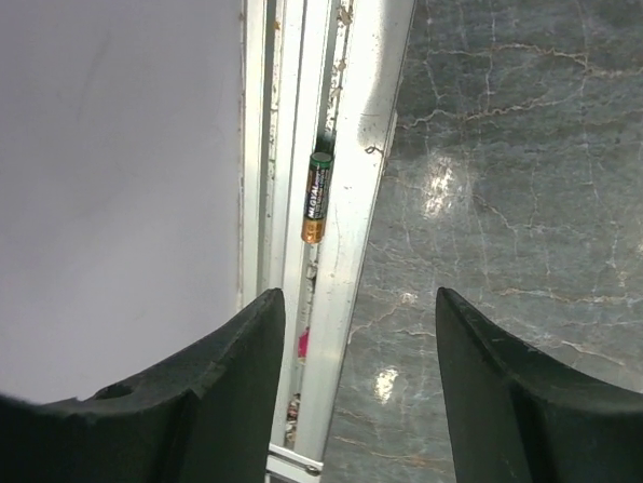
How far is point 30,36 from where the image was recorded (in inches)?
4.76

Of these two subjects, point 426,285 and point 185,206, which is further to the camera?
point 185,206

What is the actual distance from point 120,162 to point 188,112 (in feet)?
0.13

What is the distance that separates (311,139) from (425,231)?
6.1cm

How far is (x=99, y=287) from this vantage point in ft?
0.58

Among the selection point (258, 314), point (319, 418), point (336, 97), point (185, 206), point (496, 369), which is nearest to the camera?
point (496, 369)

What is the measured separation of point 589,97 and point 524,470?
0.367ft

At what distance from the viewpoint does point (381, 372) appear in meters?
0.23

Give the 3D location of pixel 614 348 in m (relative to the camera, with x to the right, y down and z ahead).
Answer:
(0.114, 0.042, 0.172)

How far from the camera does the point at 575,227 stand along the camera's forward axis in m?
0.15

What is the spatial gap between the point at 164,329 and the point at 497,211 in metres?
0.16

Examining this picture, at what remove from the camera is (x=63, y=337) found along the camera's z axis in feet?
0.54

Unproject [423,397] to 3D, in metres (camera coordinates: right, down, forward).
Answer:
(0.051, 0.077, 0.228)

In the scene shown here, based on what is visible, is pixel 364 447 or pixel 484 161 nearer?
pixel 484 161

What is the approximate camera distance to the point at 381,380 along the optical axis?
233 mm

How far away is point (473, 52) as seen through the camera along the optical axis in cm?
13.5

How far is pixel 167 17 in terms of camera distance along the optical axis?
0.16m

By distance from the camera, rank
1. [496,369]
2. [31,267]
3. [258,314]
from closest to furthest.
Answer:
[496,369] → [258,314] → [31,267]

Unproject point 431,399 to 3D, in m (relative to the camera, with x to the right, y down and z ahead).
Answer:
(0.054, 0.078, 0.227)

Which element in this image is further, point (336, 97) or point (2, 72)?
point (336, 97)

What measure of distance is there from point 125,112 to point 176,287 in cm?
9.4

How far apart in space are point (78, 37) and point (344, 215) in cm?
10.9

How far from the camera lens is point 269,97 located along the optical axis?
22.7 centimetres
